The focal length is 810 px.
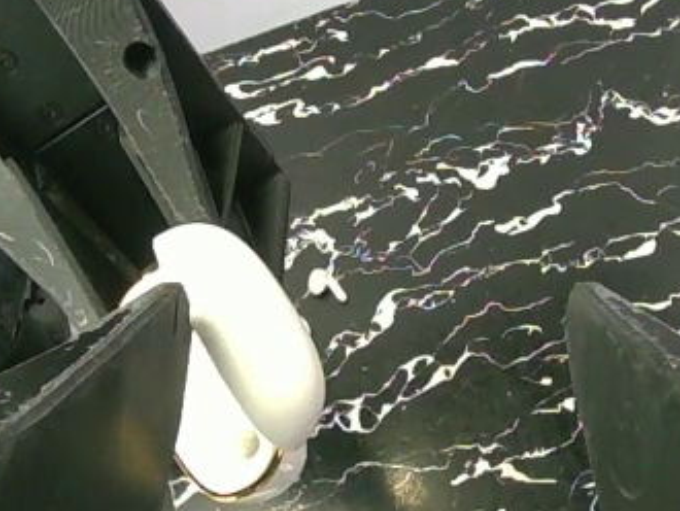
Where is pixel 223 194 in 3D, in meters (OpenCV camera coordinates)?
(-0.030, -0.016, 0.208)

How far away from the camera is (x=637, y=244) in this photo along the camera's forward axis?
57.3 centimetres

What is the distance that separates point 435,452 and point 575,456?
0.09m

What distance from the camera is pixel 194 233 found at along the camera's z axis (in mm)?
171

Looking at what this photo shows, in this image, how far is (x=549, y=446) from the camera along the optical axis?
518 millimetres

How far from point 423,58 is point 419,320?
251 millimetres

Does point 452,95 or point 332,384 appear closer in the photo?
point 332,384

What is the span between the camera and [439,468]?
525 mm

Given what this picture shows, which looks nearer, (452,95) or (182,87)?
(182,87)

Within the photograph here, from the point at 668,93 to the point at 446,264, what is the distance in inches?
9.25

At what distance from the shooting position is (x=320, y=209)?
640 millimetres

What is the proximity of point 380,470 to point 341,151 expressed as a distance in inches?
10.32

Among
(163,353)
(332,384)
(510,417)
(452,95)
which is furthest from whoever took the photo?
(452,95)

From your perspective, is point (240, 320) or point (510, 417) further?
point (510, 417)

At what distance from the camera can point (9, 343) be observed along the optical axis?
51.4 centimetres

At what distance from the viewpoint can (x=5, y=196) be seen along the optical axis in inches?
7.66

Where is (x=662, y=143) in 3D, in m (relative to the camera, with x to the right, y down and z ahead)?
(0.251, -0.087, 0.611)

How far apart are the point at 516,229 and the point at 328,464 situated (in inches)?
8.51

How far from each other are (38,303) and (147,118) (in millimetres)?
487

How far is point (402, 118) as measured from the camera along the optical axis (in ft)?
2.20

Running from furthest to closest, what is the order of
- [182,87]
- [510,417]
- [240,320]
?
[510,417]
[182,87]
[240,320]

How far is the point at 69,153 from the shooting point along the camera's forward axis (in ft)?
0.74

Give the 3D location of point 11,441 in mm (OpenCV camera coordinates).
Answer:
(-32, 18, 83)
